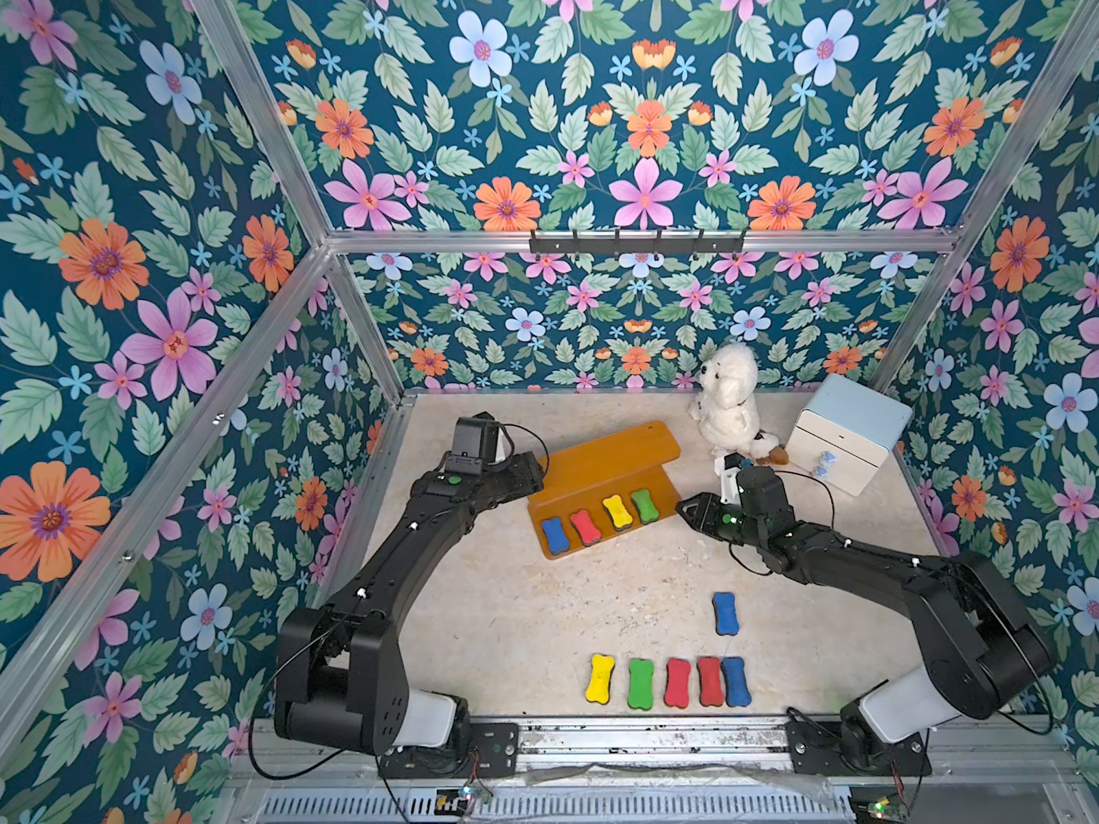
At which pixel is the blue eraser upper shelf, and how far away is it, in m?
(738, 692), 0.788 m
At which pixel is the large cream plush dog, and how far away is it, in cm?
(727, 404), 99.0 cm
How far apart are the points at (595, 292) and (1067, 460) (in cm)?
85.6
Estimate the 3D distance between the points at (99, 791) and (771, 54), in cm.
126.0
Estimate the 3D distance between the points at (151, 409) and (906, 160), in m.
1.181
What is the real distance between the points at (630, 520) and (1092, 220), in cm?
83.9
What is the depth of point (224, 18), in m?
0.690
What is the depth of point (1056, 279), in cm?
77.1
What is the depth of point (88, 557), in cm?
53.6
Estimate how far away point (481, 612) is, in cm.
89.5
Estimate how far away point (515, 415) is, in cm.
119.8
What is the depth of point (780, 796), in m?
0.721
